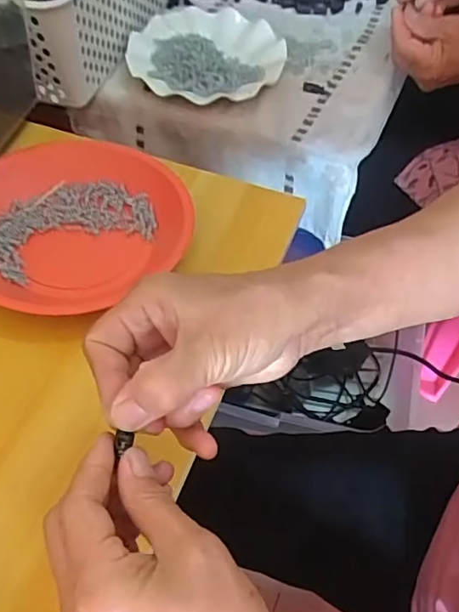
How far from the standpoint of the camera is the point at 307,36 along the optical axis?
2.543 feet

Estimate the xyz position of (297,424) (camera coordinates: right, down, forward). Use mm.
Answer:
(75, 134, 580)

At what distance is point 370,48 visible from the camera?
756 mm

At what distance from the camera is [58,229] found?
19.49 inches

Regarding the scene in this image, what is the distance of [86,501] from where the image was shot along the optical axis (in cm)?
22.3

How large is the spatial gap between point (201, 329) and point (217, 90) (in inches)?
18.66

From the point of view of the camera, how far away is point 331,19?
2.615 feet

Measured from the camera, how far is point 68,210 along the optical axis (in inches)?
20.00

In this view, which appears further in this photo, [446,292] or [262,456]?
[262,456]

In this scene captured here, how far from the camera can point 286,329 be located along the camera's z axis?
27.2cm

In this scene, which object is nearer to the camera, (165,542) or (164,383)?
(165,542)

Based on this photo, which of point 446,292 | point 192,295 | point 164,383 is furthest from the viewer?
point 446,292

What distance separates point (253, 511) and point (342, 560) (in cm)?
9.5

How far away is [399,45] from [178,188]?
1.171ft

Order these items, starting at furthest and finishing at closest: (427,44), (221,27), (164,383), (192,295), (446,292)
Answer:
(221,27) → (427,44) → (446,292) → (192,295) → (164,383)

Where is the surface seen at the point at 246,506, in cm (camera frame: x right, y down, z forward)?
(1.6, 18.9, 47.8)

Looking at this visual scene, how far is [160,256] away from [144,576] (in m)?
0.315

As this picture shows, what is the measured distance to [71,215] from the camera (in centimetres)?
50.4

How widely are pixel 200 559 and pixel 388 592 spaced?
317mm

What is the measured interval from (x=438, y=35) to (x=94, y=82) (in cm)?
38.6

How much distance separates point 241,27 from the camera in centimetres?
74.9

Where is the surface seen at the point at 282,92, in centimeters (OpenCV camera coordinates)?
(6.2, -23.2, 67.4)

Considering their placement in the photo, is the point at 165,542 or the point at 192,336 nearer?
the point at 165,542
